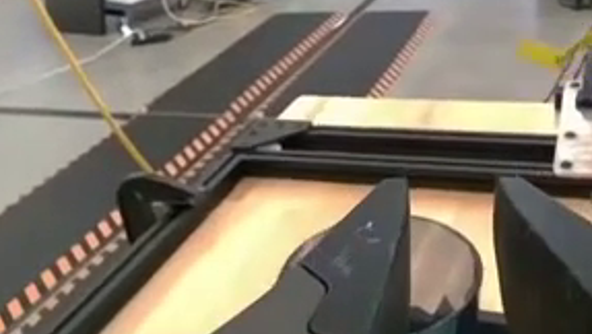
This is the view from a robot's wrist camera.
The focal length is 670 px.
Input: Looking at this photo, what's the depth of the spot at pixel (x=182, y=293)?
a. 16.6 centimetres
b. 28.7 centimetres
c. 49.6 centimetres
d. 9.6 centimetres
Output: c
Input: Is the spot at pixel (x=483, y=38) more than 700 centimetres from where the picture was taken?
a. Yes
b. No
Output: b
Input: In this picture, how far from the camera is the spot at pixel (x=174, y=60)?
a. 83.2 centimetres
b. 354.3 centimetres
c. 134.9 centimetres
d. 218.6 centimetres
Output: b
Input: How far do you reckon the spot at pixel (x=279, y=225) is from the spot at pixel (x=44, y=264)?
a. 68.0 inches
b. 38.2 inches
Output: a
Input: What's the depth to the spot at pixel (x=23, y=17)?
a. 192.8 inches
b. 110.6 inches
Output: a
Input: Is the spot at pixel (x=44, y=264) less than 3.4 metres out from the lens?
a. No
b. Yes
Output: b
